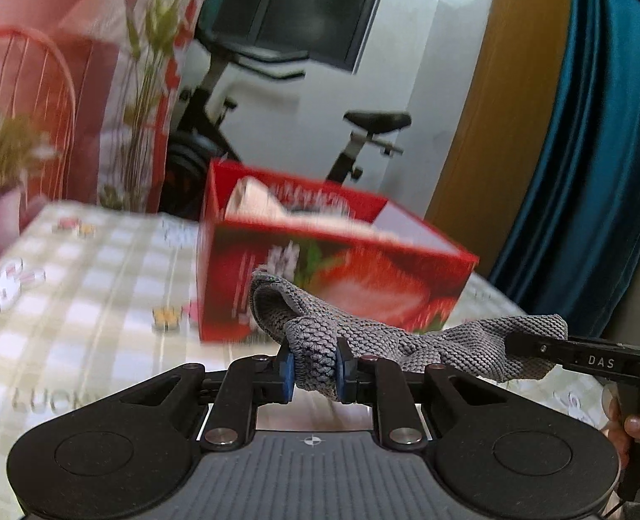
Q1. Tell me the distance from the camera to the point at (459, 176). I need it in cm.
A1. It's about 83.1cm away.

Q2. Tell me which of the point at (117, 340) and the point at (436, 142) is more distant from the lens.
A2. The point at (436, 142) is the farther one.

Q3. How far off is the point at (332, 156) from whoever took this picture, in cm?
A3. Roughly 136.9cm.

